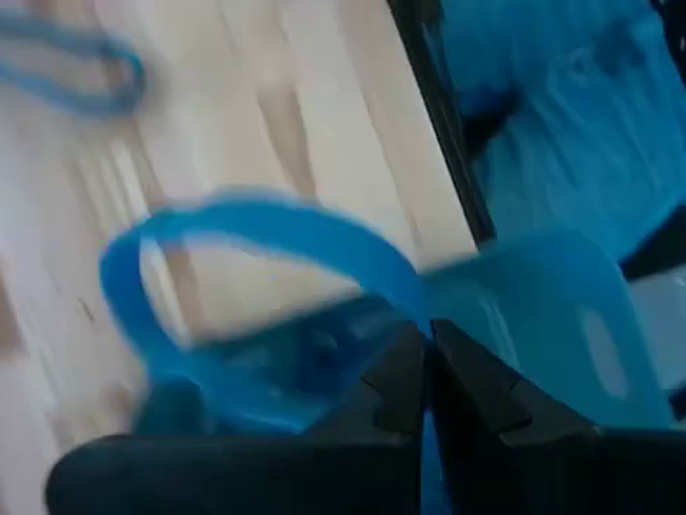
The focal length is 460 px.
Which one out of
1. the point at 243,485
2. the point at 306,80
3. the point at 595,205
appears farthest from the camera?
the point at 595,205

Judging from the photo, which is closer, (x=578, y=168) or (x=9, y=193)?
(x=9, y=193)

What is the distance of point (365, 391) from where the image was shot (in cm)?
6.9

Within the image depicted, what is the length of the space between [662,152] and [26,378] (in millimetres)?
640

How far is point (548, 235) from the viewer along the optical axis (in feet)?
0.859

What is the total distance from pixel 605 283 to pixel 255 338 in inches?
8.86

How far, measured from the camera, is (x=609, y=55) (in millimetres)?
516

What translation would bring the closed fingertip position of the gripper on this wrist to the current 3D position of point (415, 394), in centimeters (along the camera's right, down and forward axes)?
(-1.0, 0.0, -4.0)

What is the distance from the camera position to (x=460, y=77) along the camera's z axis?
0.575m

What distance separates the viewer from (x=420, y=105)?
0.383m

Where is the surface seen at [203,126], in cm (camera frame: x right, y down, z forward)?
(-9.7, -9.2, 33.8)

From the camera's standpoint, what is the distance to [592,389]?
297 millimetres

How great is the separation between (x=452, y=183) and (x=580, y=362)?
170mm

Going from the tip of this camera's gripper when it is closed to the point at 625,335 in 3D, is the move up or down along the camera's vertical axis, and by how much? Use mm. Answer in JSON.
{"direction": "down", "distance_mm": 27}

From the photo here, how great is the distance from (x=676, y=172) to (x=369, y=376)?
0.614 meters

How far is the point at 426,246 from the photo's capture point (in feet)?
1.201

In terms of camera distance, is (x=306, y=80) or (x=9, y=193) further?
(x=306, y=80)

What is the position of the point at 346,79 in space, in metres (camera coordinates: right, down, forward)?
(0.004, -0.141, 0.370)

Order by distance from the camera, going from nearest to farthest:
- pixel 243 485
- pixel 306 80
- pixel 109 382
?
pixel 243 485 < pixel 109 382 < pixel 306 80

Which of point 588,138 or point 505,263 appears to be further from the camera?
point 588,138

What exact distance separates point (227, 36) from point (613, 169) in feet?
1.435

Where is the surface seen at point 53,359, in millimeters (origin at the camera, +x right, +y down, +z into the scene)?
(-175, 62, 296)

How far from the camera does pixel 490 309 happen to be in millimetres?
356

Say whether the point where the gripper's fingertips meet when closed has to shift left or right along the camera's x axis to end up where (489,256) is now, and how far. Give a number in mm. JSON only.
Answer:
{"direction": "right", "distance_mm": 76}

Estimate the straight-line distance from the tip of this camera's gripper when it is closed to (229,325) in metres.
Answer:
0.237

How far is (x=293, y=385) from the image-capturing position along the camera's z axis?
31.9 cm
